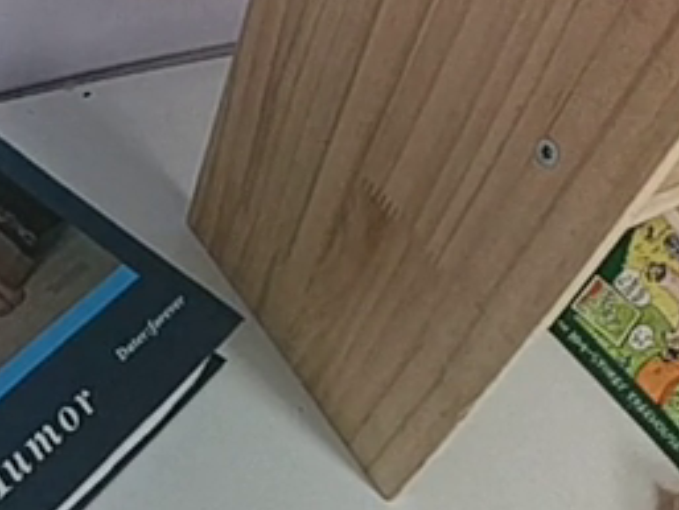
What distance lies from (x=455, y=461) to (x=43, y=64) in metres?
0.362

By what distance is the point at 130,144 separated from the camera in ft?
1.781

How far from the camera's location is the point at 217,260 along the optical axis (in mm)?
500

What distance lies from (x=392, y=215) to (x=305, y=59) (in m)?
0.079

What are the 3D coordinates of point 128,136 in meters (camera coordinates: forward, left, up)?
(0.546, 0.130, 0.075)

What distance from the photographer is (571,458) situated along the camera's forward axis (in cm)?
49.4

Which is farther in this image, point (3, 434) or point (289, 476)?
point (289, 476)

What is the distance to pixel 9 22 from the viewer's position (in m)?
0.524

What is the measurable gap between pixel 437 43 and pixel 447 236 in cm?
7.5

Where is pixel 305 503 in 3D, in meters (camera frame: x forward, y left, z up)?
(0.421, 0.015, -0.119)

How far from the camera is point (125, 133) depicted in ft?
1.798

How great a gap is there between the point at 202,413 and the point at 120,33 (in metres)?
0.291

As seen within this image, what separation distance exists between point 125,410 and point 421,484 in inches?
6.32

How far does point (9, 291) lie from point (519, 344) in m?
0.229

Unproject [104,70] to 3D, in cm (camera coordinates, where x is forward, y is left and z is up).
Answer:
(60.8, 16.2, 13.1)

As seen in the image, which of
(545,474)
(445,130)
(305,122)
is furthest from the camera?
(545,474)

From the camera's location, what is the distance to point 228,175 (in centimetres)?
46.5

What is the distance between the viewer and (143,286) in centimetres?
42.5

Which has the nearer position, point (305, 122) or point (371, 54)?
point (371, 54)

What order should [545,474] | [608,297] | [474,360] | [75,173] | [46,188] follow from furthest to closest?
[608,297], [75,173], [545,474], [46,188], [474,360]

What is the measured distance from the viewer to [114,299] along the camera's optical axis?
1.357ft

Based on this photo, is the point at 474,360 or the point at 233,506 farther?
the point at 233,506

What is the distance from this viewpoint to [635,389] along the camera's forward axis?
20.60 inches
